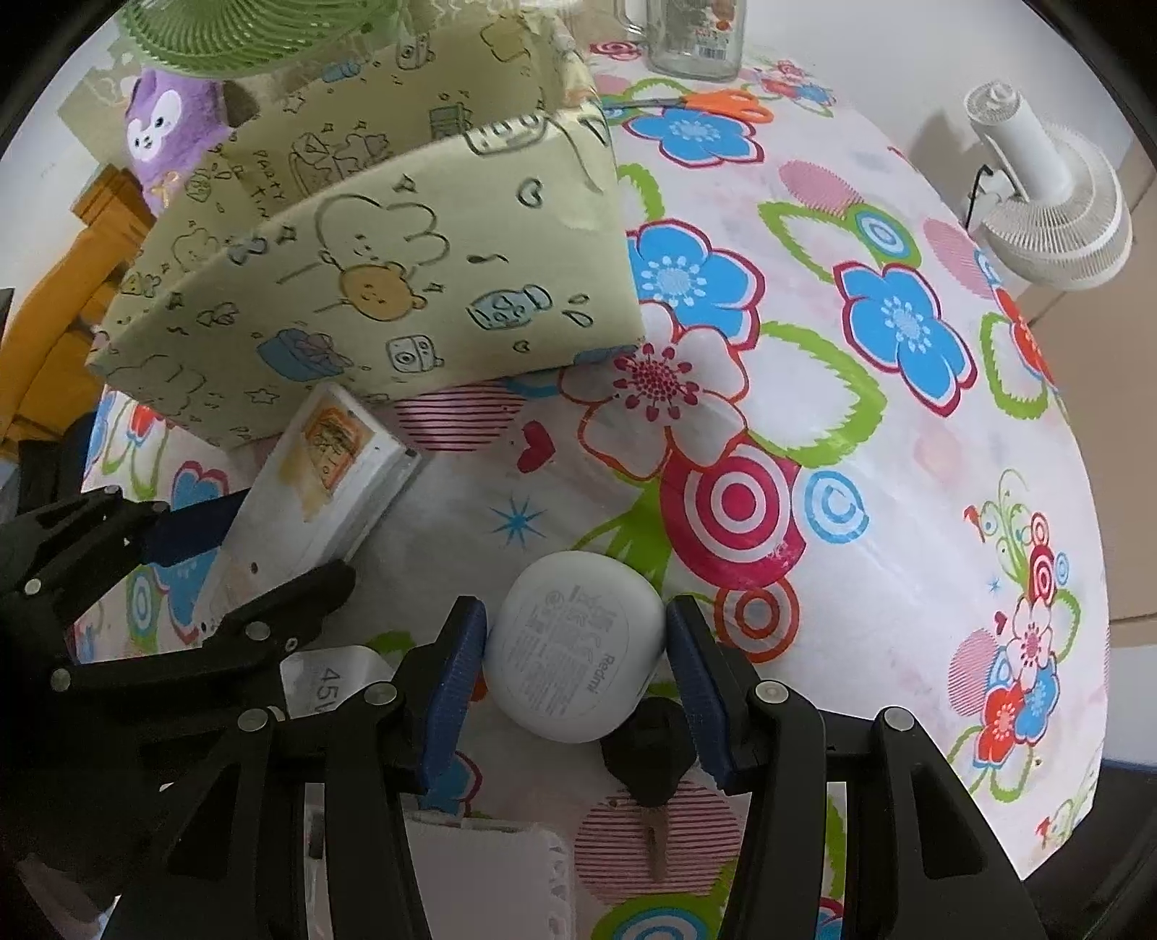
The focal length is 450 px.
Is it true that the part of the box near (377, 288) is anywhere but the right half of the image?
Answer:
Yes.
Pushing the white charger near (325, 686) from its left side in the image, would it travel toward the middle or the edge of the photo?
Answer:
The middle.
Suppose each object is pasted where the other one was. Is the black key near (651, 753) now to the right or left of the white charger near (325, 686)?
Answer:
Left.
